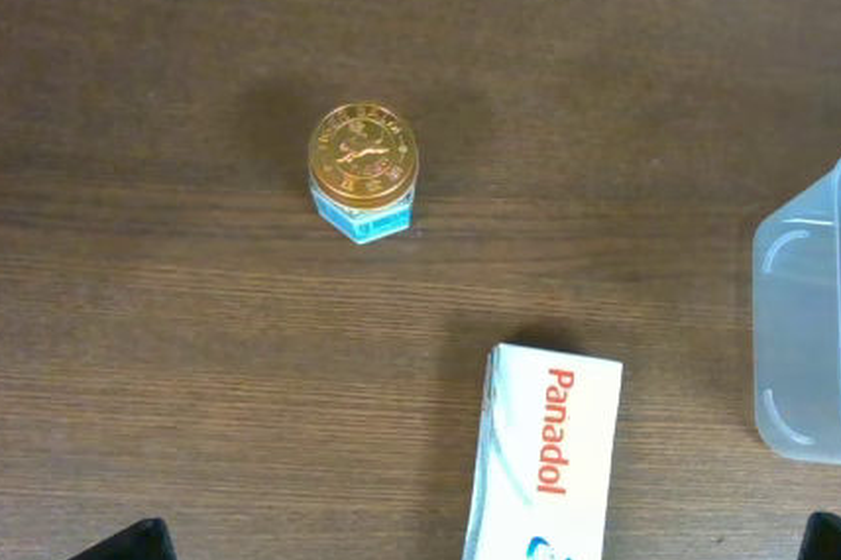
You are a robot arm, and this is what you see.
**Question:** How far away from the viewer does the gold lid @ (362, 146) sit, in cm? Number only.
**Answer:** 23.2

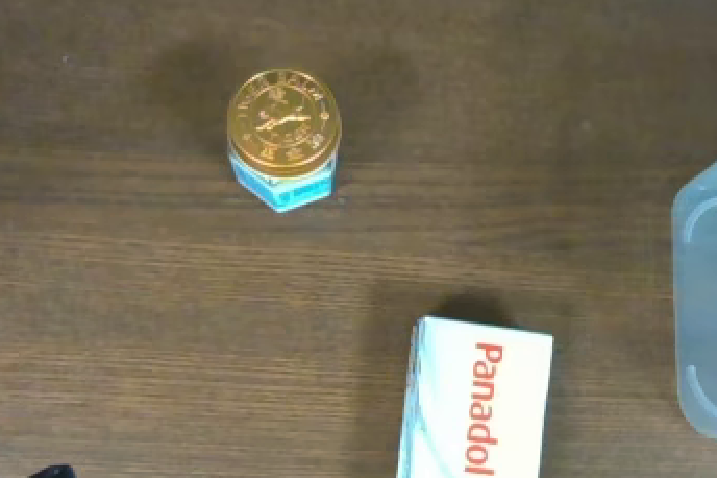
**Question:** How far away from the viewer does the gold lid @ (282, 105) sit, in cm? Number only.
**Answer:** 24.0

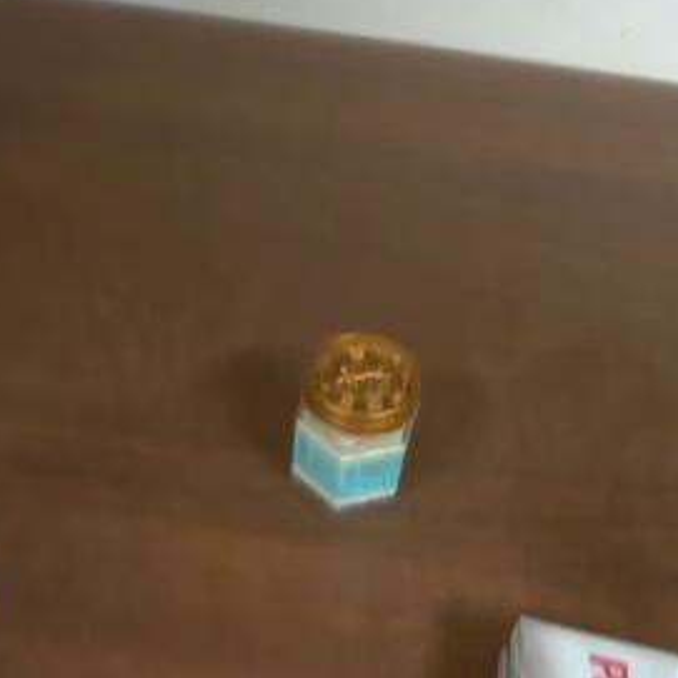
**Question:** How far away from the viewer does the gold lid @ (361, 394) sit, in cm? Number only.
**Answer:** 26.9

